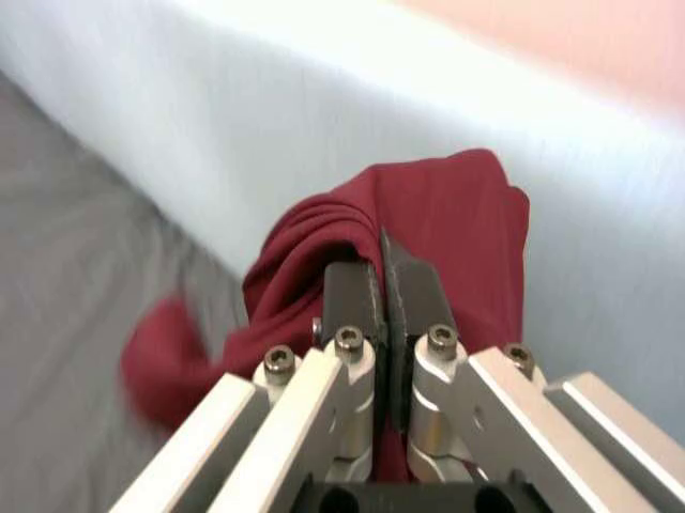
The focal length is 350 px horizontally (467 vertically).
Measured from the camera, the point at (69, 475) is 42.2 centimetres away.
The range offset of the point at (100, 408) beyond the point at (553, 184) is 17.6 centimetres.
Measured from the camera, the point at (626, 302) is 29.4 centimetres away.
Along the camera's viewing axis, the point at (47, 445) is 43.9 centimetres out.
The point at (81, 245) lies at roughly 67.3 centimetres from the camera.
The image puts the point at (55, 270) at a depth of 61.8 centimetres.
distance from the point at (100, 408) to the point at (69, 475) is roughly 7.1 centimetres
